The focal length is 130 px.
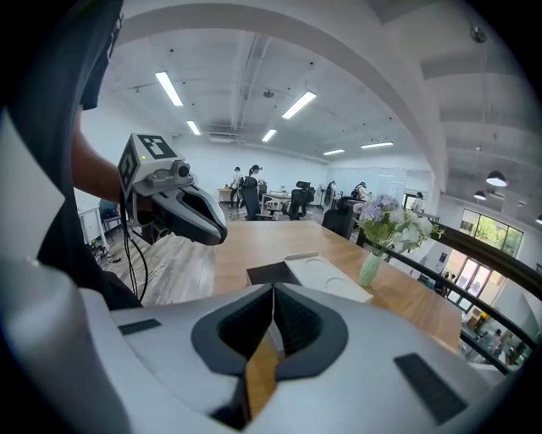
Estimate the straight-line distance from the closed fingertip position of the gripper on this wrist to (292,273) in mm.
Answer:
276

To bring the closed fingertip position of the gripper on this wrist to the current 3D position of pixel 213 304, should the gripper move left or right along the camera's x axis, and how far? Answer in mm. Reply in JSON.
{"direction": "left", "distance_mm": 26}

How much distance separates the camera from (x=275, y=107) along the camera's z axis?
10.081ft

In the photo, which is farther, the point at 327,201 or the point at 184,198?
the point at 327,201

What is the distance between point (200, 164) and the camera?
4626mm

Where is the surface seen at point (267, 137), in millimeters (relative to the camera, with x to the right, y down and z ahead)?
(-210, -2951, 4127)

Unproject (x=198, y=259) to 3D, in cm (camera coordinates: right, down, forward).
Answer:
(-104.1, 55.7, 160.3)

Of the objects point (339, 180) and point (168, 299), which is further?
point (339, 180)

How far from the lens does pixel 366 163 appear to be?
13.305 ft

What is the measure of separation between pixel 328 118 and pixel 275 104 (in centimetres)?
169.2

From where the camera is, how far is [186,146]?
4.327 m

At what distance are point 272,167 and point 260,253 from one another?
17.280 ft

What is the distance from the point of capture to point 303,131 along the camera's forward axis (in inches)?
171.19

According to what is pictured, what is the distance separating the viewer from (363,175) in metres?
4.175

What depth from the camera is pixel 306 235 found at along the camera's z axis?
0.835m

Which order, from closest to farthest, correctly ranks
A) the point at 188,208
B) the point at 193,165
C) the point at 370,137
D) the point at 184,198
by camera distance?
the point at 188,208 → the point at 184,198 → the point at 370,137 → the point at 193,165

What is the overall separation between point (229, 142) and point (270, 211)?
4321 mm

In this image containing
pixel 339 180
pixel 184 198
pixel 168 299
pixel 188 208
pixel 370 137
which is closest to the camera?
pixel 188 208

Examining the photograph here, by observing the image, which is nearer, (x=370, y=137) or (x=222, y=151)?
(x=370, y=137)

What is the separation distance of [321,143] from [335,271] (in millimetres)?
6346

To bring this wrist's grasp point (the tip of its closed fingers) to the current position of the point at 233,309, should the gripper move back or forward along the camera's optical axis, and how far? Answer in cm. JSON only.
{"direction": "back", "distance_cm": 4.8}

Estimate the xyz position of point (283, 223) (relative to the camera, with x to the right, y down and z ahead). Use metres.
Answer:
(0.084, 0.028, 1.042)

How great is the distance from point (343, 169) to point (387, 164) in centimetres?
181.7

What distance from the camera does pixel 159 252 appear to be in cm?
157.5

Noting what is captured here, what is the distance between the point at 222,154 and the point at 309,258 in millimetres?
5655

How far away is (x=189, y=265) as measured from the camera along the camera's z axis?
4.758 ft

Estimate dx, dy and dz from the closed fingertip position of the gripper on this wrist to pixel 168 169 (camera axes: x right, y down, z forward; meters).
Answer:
(-0.147, -0.127, 0.045)
